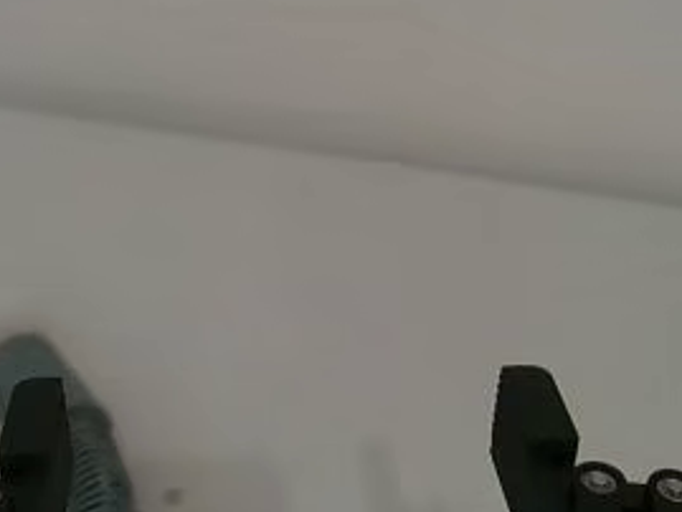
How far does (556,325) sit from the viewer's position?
347 mm

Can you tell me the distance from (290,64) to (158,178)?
0.070 metres

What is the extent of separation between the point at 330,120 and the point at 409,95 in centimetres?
3.7

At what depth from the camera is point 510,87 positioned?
38.5 centimetres

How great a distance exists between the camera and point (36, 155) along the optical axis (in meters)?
0.414

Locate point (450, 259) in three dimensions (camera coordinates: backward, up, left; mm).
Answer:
(-370, -2, -39)

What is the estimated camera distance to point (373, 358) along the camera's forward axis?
1.099 ft

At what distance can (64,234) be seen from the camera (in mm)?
377

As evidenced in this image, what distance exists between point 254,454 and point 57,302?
9.8 centimetres

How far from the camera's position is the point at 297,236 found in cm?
37.8

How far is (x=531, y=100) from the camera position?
386 millimetres

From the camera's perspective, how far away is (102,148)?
419 millimetres

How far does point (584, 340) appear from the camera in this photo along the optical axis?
34.2cm

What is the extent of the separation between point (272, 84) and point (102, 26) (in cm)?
7.5

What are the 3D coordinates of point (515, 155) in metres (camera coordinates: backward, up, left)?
(-0.407, 0.040, -0.069)

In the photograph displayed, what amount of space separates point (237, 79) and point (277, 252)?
0.084 meters

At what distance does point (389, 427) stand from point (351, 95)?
0.148 m

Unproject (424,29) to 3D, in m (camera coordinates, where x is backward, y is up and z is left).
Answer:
(-0.375, 0.084, -0.030)
